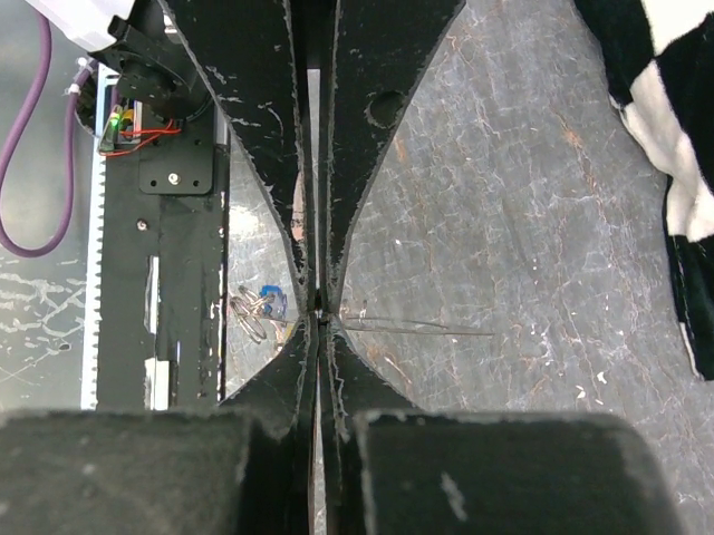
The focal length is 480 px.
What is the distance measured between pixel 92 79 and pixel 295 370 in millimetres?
479

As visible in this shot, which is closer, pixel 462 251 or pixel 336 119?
pixel 336 119

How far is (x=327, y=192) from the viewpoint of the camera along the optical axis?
11.7 centimetres

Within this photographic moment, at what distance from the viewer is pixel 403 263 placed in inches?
18.04

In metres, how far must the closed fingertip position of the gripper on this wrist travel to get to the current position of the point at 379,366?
0.309

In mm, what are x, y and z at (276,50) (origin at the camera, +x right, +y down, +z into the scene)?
(-15, -39, 87)

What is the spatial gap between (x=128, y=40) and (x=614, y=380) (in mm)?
490

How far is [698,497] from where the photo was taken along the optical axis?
45.8 cm

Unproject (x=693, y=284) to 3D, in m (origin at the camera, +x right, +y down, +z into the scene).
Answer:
(0.309, 0.016, 0.462)

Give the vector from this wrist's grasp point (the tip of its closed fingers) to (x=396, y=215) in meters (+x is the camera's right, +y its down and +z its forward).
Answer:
(0.049, -0.066, 0.313)

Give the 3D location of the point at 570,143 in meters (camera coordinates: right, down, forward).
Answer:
(0.206, -0.121, 0.481)

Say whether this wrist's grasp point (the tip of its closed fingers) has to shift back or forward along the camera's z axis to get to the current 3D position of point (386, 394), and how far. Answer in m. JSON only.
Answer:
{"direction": "back", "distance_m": 0.062}

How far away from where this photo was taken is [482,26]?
0.486m

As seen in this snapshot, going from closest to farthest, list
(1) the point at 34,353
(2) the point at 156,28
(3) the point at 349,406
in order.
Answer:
1. (3) the point at 349,406
2. (2) the point at 156,28
3. (1) the point at 34,353

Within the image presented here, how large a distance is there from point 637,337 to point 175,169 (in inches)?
18.13

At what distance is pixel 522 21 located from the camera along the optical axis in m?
0.489

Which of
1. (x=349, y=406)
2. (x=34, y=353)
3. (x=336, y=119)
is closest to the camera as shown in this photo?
(x=349, y=406)

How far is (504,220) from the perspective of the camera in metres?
0.469

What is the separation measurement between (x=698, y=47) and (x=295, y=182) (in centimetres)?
39.7

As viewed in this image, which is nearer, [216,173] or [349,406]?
[349,406]

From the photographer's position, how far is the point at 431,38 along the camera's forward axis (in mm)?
86

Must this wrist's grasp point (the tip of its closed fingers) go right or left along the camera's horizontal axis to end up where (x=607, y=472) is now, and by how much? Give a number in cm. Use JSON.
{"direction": "right", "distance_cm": 2.8}

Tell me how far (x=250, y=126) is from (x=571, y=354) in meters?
0.438

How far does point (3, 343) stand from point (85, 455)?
49.9cm

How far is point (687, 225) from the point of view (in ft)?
1.475

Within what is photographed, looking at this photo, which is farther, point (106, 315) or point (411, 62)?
point (106, 315)

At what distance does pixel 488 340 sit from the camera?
457mm
